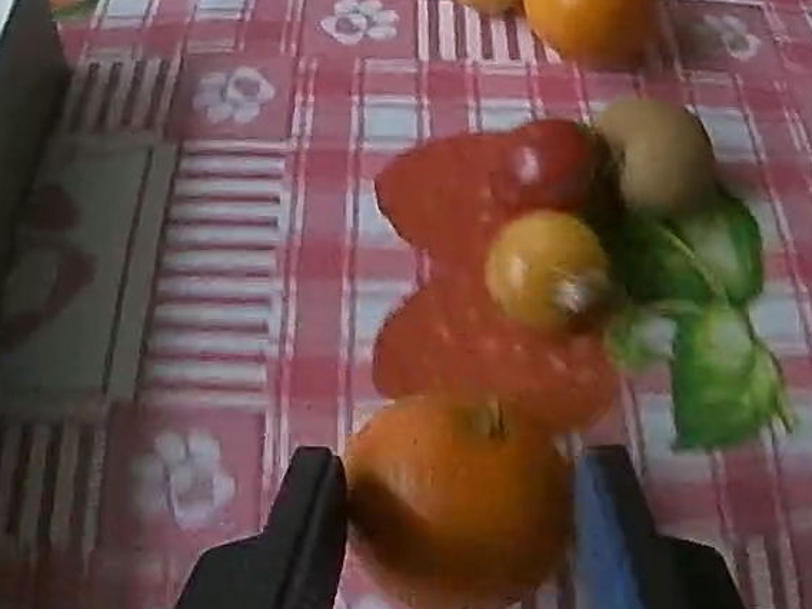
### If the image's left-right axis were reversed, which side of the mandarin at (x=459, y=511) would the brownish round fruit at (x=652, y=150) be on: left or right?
Left.

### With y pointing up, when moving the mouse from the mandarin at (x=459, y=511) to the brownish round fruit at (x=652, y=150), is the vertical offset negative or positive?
Positive.

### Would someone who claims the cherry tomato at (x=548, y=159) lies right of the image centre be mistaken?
No.

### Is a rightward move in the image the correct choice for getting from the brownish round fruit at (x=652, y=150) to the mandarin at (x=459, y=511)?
No.

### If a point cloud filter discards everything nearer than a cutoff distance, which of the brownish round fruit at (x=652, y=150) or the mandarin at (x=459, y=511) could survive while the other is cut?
The brownish round fruit.

